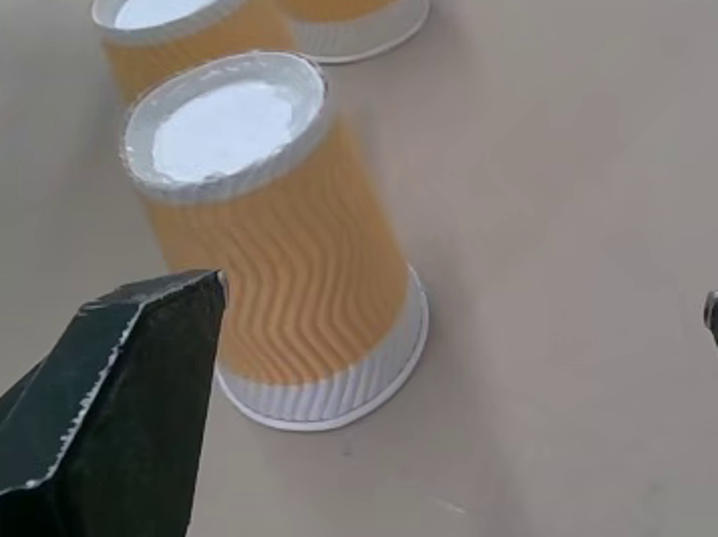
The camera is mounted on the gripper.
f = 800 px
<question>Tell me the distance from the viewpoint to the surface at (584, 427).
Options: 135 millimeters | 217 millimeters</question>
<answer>217 millimeters</answer>
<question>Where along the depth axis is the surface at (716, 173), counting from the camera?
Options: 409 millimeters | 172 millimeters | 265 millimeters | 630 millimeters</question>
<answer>265 millimeters</answer>
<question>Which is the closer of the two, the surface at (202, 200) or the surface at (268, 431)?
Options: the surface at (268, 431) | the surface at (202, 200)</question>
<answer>the surface at (202, 200)</answer>
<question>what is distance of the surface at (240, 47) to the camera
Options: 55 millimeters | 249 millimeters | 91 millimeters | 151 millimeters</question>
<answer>249 millimeters</answer>
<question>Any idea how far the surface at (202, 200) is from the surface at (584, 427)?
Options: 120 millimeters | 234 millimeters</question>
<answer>120 millimeters</answer>
